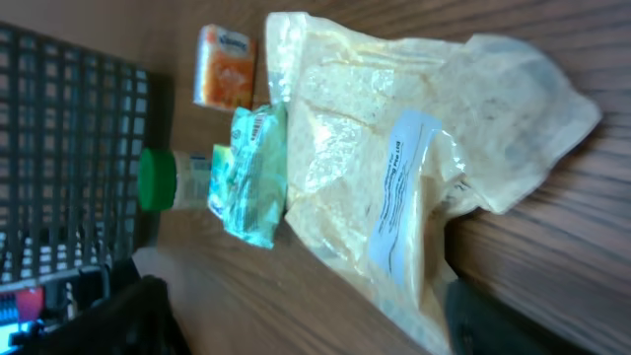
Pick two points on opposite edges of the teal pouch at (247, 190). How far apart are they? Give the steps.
Actual size ≈ 11.0 cm
Endpoints: (243, 240), (255, 111)
Size in the image = √((255 - 243)² + (240 - 111)²) = 130 px
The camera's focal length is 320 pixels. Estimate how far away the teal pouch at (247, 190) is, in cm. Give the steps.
Distance from the camera = focal length · actual size / size in the image = 320 · 11.0 / 130 = 27.1 cm
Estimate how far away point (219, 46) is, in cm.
30.0
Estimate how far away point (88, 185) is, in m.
0.493
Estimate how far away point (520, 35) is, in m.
0.146
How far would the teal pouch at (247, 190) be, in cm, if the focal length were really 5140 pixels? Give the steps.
Distance from the camera = focal length · actual size / size in the image = 5140 · 11.0 / 130 = 434.9 cm
